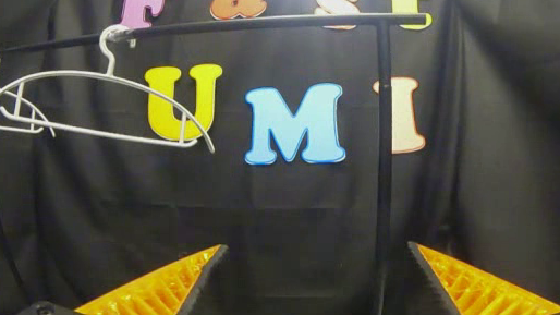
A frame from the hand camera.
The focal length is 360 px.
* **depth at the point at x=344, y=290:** 114.7 centimetres
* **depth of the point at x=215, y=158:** 120.2 centimetres
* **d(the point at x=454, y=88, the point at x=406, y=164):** 36.6 centimetres
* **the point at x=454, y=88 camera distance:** 113.2 centimetres
